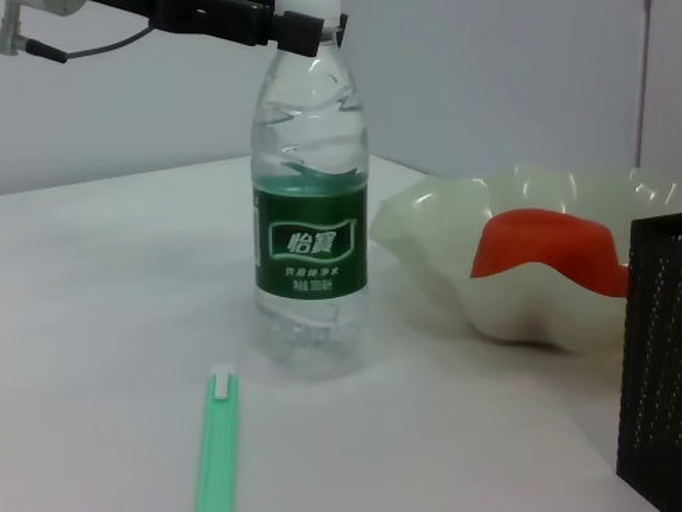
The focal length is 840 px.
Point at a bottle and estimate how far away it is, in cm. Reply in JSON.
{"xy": [310, 219], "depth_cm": 42.0}
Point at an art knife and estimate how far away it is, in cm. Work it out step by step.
Pixel: (216, 442)
Opposite edges: (201, 437), (236, 439)
Apparent span = sqrt((236 - 201)**2 + (439 - 437)**2) = 35 px
Actual span ~ 1.5 cm
Depth = focal length * actual span / apparent span = 840 * 1.5 / 35 = 36.0 cm
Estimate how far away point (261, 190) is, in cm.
42.9
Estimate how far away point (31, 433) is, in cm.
40.0
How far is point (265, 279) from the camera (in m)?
0.441
